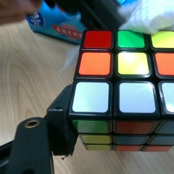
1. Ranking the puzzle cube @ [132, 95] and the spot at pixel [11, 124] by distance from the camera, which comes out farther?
the spot at pixel [11, 124]
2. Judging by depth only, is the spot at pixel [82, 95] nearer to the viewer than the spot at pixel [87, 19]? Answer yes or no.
yes
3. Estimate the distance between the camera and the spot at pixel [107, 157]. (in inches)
roughly 6.1 inches
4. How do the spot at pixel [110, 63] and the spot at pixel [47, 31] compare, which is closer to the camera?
the spot at pixel [110, 63]
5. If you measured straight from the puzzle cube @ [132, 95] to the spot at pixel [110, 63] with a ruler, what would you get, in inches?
roughly 0.7 inches
